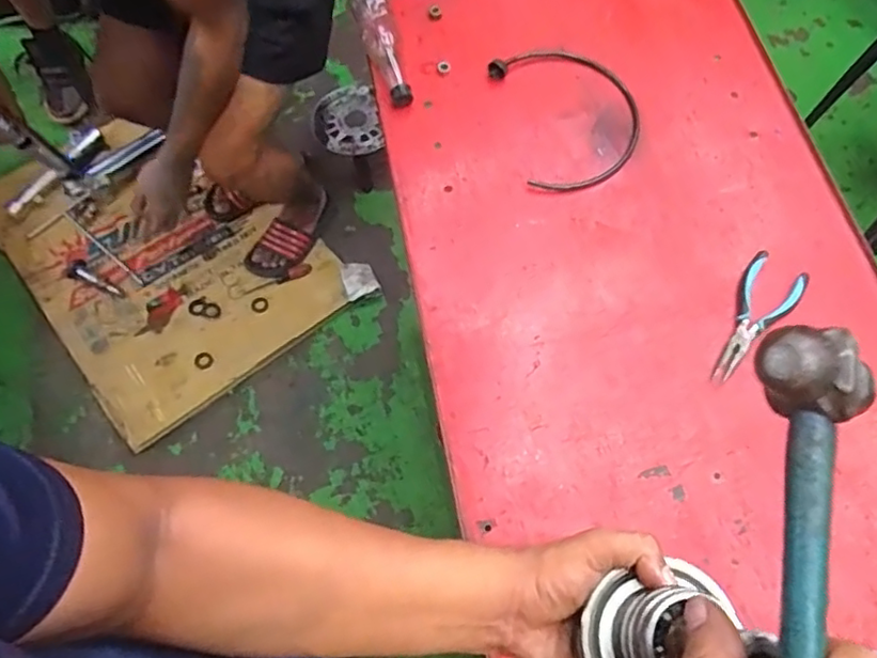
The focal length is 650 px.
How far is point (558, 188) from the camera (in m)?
0.920
